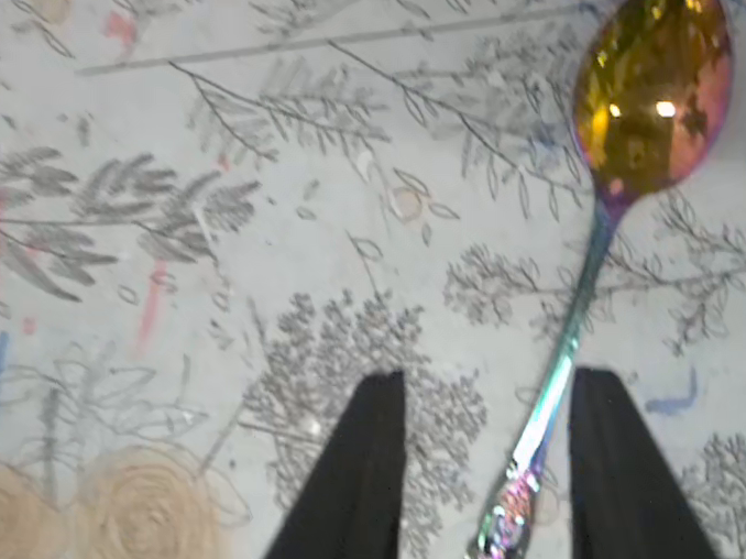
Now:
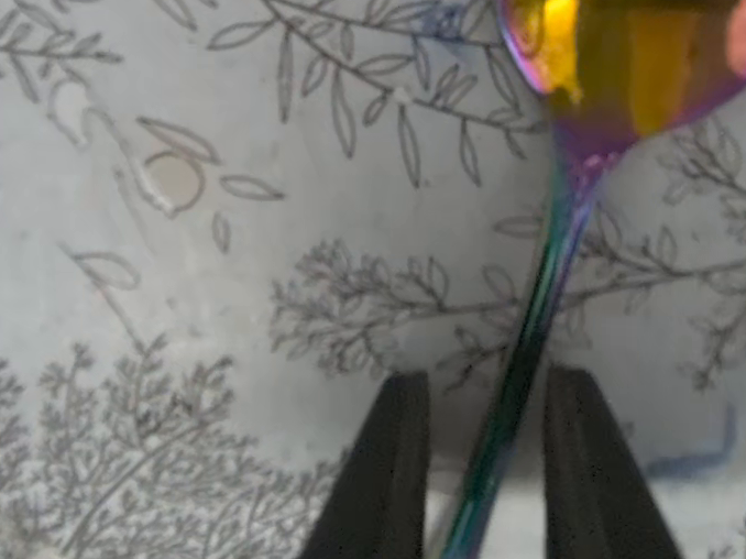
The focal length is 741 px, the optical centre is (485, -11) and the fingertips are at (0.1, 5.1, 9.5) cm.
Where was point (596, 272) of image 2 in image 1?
[617, 276]
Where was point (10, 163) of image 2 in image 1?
[330, 187]
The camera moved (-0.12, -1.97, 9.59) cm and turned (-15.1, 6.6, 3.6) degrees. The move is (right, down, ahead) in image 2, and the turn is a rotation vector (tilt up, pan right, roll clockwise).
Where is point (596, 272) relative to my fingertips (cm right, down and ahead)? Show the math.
Match in image 1: (617, 276)
Lens distortion: small
With the camera's turn undone = (617, 276) rotated by (15.1, -6.6, -3.6) degrees = (535, 60)
Parallax in y = 60 − 272 = -212 px
Pixels from centre = 60 − (-11) = 71 px
Depth = (focal length × move down − pixels from centre × move ahead) / parallax = (741 × (-1.97) − 71 × 9.59) / (-212) = (-1459.77 − 680.89) / (-212) = -2140.66 / (-212) = 10.1 cm
Right of the camera ≈ 1.5 cm
Down from the camera ≈ 3.6 cm
Offset = (right, down, depth) − fingertips = (1.5, 3.6, 10.1) − (0.1, 5.1, 9.5) = (1.4, -1.5, 0.6) cm
Between the fingers? maybe
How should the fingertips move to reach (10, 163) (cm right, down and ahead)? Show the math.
Match in image 1: (330, 187)
Lens distortion: small
With the camera's turn undone = (330, 187) rotated by (15.1, -6.6, -3.6) degrees = (252, 2)
Parallax in x = 252 − 10 = 242 px
Pixels from centre = 252 − 485 = -233 px
Depth = (focal length × move right − pixels from centre × move ahead) / parallax = (741 × (-0.12) − (-233) × 9.59) / 242 = (-88.92 − (-2234.47)) / 242 = 2145.55 / 242 = 8.9 cm
Right of the camera ≈ -5.7 cm
Down from the camera ≈ 1.9 cm
Offset = (right, down, depth) − fingertips = (-5.7, 1.9, 8.9) − (0.1, 5.1, 9.5) = (-5.8, -3.2, -0.6) cm
Between the fingers? no
